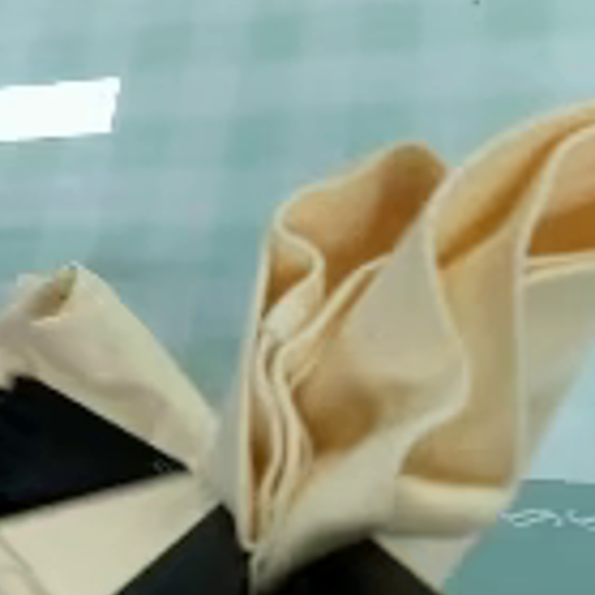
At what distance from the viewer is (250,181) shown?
2.032ft

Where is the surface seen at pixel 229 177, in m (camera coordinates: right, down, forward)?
(-0.044, -0.076, 0.625)

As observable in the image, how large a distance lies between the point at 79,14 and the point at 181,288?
0.25 m

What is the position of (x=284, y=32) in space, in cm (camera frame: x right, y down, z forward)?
(-0.9, -17.9, 66.6)

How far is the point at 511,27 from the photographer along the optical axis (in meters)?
0.62

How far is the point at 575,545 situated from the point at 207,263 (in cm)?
26.8

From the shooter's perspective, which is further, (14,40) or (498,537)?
(14,40)

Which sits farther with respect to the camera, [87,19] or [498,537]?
[87,19]

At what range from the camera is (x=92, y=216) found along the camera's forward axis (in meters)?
0.64

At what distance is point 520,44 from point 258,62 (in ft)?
0.55

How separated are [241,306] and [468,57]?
211 millimetres

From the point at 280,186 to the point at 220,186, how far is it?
0.04 meters

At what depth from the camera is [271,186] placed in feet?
2.02

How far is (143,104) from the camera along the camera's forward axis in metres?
0.67

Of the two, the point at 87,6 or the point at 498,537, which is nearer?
the point at 498,537

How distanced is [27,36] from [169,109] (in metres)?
0.15

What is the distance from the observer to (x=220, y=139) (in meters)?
0.64

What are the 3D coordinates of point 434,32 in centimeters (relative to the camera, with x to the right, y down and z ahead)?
(8.7, -17.0, 63.6)

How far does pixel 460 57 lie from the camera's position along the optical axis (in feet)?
2.04

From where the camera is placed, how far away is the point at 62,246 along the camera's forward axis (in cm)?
63.5

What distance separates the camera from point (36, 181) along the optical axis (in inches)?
26.11
